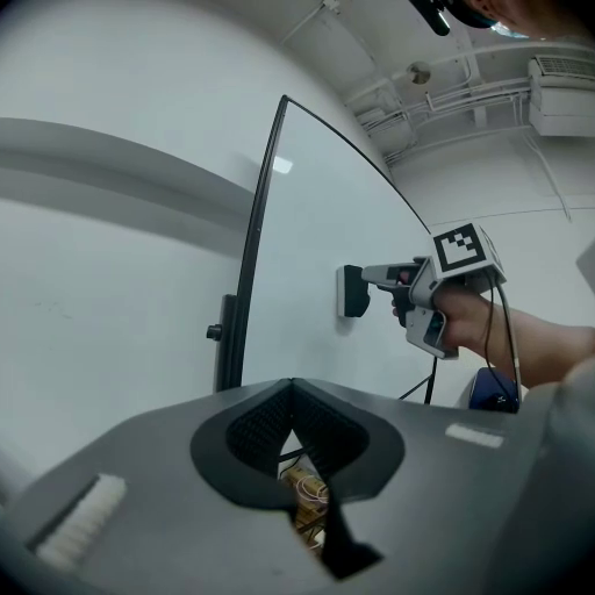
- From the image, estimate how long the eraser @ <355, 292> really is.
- Probably 11.4 cm.
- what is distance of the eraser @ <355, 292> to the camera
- Close to 36.7 cm.
